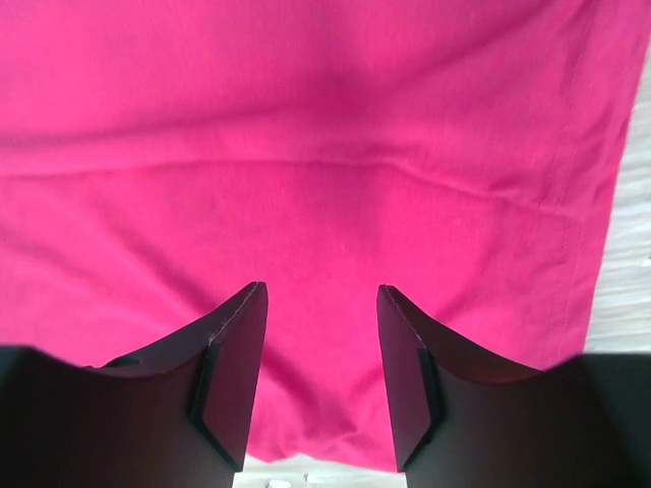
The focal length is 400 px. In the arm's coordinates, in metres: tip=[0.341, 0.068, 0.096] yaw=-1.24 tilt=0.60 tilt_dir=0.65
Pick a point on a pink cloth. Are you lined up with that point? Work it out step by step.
Pink cloth: at (327, 149)
Going straight down, the gripper lands at: (352, 232)
Error right in the picture ≈ -0.015 m
Error up in the picture ≈ 0.046 m
Picture right, in the arm's axes = (cos(yaw), sin(yaw)) = (cos(-1.24), sin(-1.24)) = (0.325, -0.946)
Picture up, in the arm's axes = (-sin(yaw), cos(yaw)) = (0.946, 0.325)
Move = error right * picture right + error up * picture up = -0.015 * (0.325, -0.946) + 0.046 * (0.946, 0.325) = (0.039, 0.029) m
Goal = tip + move = (0.341, 0.068) + (0.039, 0.029) = (0.380, 0.097) m
Length of the move = sqrt(0.039^2 + 0.029^2) = 0.049 m
Lined up (within 0.02 m)? 0.049 >= 0.02, so no
